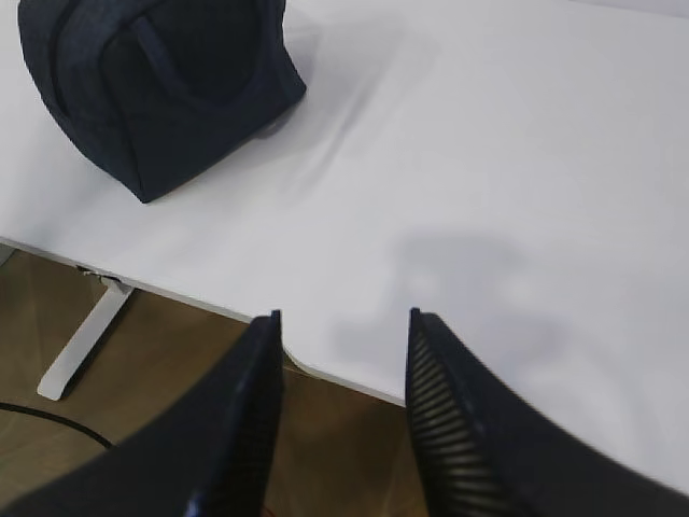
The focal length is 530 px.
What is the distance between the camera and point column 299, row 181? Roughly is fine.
554 mm
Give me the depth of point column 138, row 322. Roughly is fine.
1362 mm
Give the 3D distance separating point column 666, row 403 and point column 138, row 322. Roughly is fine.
1237 mm
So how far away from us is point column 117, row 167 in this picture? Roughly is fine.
505 mm
